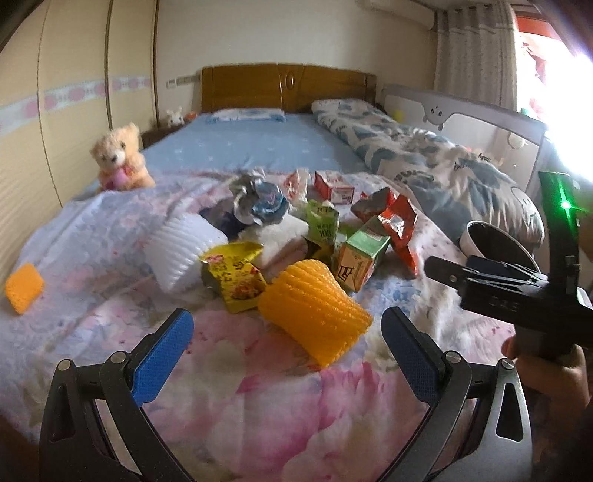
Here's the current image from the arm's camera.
(1) depth from camera for the flowered blanket @ x=259, y=389
Roughly is fine. Answer in a sentence.
Solution: The flowered blanket @ x=259, y=389 is at a depth of 146 mm.
(2) Estimate depth: the red wrapper @ x=402, y=230. Roughly is fine. Answer in a sentence.
Solution: The red wrapper @ x=402, y=230 has a depth from the camera of 235 mm.
(3) When you look at this picture and think about how far things are from the camera, which would you say is nearer, the yellow snack bag @ x=234, y=278 or the teddy bear @ x=119, y=159? Answer in a sentence.
Solution: In the depth comparison of the yellow snack bag @ x=234, y=278 and the teddy bear @ x=119, y=159, the closer one is the yellow snack bag.
(4) What depth does the camera see the green carton @ x=361, y=260 at? Roughly is fine. Answer in a sentence.
Solution: The camera sees the green carton @ x=361, y=260 at a depth of 203 mm.
(5) What distance separates the folded quilt @ x=426, y=159 from the camera? Roughly is fine. Answer in a sentence.
Solution: From the viewpoint of this photo, the folded quilt @ x=426, y=159 is 590 mm away.
(6) What distance is pixel x=281, y=61 from the camera at? Roughly is fine. Answer in a sentence.
Solution: In this image, the depth of pixel x=281, y=61 is roughly 1720 mm.
